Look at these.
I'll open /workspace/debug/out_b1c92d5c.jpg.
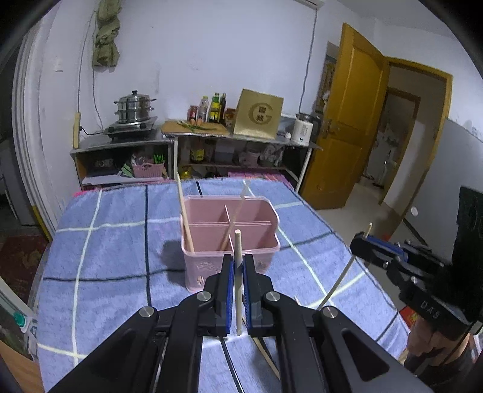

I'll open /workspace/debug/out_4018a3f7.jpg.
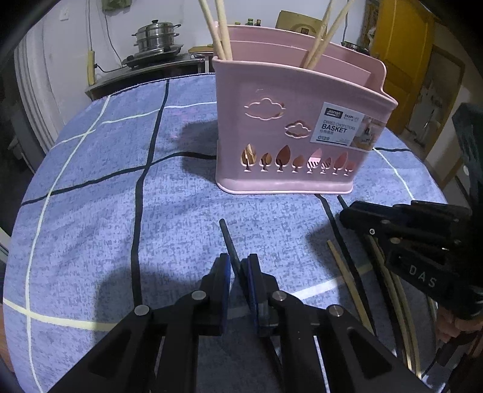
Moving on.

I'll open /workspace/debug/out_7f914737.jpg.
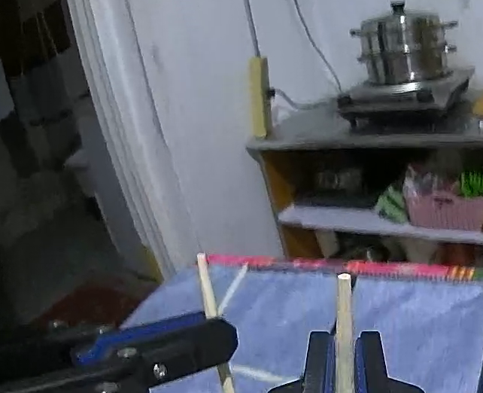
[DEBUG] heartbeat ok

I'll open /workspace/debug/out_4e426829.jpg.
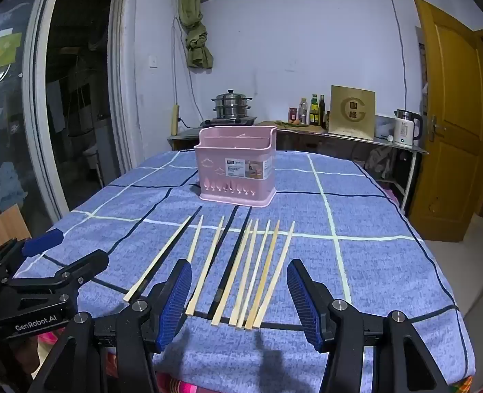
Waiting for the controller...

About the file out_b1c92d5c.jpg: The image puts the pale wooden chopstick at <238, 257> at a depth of 11.6 centimetres.
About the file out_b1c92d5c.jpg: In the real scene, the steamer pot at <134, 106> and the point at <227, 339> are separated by 129.5 centimetres, point to point.
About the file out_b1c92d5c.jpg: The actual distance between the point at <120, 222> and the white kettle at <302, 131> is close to 128.5 centimetres.
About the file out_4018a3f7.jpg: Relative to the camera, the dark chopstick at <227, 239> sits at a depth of 13.5 centimetres.
